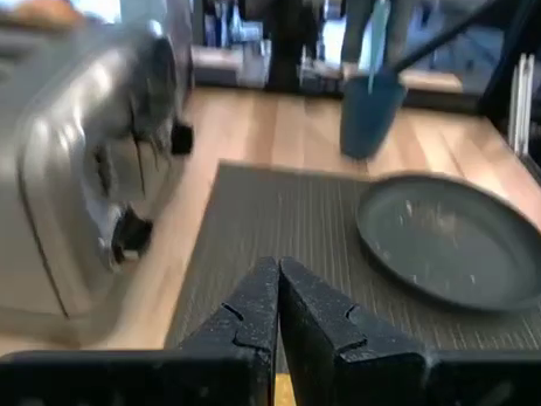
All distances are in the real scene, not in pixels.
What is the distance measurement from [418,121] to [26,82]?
23.35 inches

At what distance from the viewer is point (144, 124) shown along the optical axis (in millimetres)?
307

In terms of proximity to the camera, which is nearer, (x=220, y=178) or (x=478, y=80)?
(x=220, y=178)

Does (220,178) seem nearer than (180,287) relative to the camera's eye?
No

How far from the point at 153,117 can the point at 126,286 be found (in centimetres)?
15.0

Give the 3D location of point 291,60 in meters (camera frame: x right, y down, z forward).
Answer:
(0.034, -0.244, 0.653)

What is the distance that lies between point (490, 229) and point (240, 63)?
50.6 cm

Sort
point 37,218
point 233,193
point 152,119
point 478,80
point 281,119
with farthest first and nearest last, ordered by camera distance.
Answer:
point 478,80 → point 281,119 → point 233,193 → point 152,119 → point 37,218

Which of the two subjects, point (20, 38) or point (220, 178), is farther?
point (220, 178)

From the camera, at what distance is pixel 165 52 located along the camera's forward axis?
1.163 ft

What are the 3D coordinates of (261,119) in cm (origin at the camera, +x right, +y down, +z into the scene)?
(-1.7, -13.2, 60.4)

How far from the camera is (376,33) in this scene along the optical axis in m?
0.511

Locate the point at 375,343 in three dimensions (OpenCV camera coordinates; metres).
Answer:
(0.016, 0.022, 0.061)

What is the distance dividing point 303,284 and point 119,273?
24.8cm

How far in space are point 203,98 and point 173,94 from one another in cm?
27.1

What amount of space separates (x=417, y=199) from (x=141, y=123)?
330 millimetres

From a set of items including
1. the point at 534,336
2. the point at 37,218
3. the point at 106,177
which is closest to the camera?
the point at 37,218

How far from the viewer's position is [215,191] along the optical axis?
1.489 ft

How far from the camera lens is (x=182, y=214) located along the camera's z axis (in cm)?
41.7

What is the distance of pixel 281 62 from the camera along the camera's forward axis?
658 millimetres

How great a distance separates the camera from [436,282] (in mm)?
375

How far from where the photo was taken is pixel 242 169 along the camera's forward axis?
0.494 meters

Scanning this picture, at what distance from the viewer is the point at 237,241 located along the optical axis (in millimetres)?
394
